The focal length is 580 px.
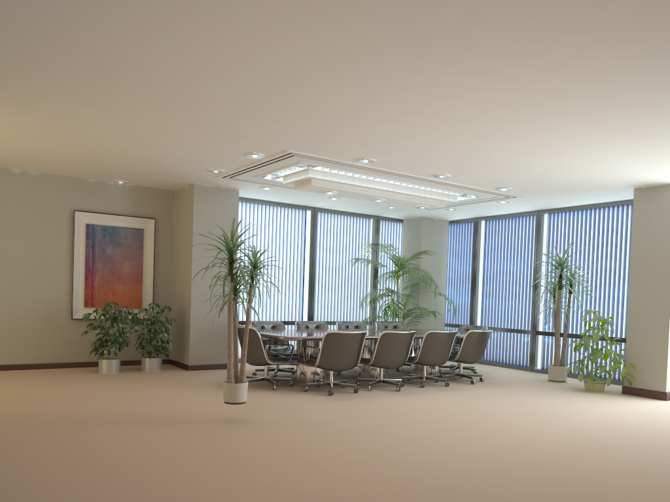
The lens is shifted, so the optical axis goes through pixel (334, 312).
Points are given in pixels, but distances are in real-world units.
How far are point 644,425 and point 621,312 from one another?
3.69 meters

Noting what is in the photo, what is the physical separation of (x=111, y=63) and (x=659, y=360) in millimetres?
7782

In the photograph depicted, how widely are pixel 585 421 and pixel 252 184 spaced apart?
597cm

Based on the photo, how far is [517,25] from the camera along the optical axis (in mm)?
3597

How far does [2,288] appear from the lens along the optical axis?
28.4ft

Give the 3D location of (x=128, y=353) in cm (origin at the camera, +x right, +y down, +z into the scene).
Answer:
(-349, 70, 976)

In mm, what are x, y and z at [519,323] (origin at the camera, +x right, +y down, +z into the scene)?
(3608, 226, 11262)

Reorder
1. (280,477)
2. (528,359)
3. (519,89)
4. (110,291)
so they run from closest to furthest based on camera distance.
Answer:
(280,477) → (519,89) → (110,291) → (528,359)

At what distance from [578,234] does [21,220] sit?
30.3 feet

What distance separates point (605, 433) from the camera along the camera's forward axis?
5892 millimetres

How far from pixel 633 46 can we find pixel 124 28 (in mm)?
3380

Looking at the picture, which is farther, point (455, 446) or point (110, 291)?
point (110, 291)

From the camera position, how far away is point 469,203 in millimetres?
10245

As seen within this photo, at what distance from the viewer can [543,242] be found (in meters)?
10.8

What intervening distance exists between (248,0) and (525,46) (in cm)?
186

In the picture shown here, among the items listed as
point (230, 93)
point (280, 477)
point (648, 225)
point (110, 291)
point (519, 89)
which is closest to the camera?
point (280, 477)

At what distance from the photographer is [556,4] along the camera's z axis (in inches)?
131

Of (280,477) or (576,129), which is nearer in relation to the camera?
(280,477)

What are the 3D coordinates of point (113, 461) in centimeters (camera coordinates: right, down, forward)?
(-167, 113, 436)

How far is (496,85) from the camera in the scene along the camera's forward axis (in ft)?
15.1

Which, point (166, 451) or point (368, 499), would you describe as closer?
point (368, 499)

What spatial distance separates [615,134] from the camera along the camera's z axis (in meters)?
5.85

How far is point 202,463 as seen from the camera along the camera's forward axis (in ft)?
14.4
